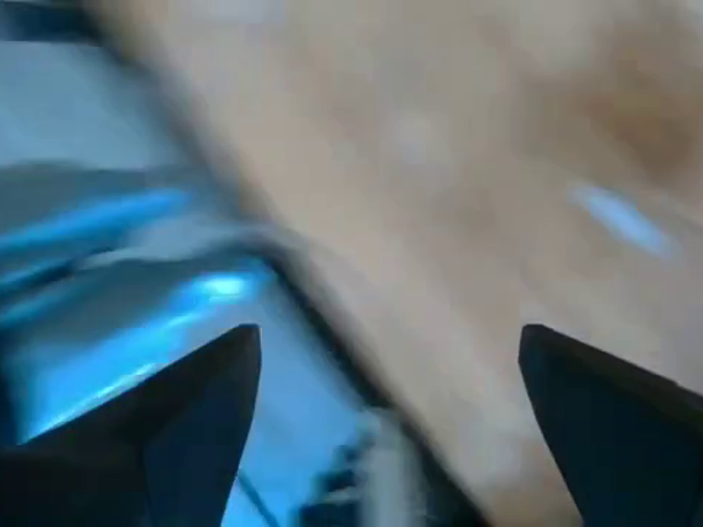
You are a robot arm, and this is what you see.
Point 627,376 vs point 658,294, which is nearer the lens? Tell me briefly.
Looks like point 627,376.
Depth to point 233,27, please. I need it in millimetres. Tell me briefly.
The depth is 265 millimetres.
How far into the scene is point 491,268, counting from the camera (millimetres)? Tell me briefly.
Roughly 227 millimetres from the viewpoint.
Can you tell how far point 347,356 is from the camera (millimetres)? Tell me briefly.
Depth: 295 millimetres.
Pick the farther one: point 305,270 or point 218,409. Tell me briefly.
Point 305,270, I'd say.
